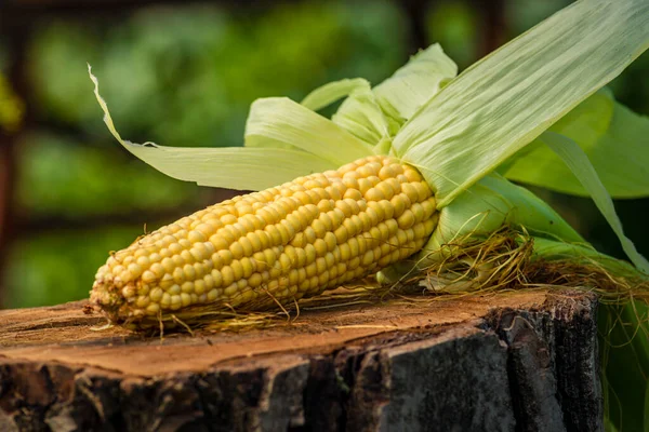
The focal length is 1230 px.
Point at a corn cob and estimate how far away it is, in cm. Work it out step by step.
Position in the image: (273, 243)
Opposite edges: (91, 295), (432, 198)
Apparent span = √((432 − 91)² + (295 − 198)²) = 355 px
Physical span ≈ 17.0 cm
Depth = focal length × physical span ÷ apparent span = 1230 × 17.0 ÷ 355 = 58.9 cm
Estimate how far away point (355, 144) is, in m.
0.678
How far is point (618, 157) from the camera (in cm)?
75.2
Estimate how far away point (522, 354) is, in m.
0.555
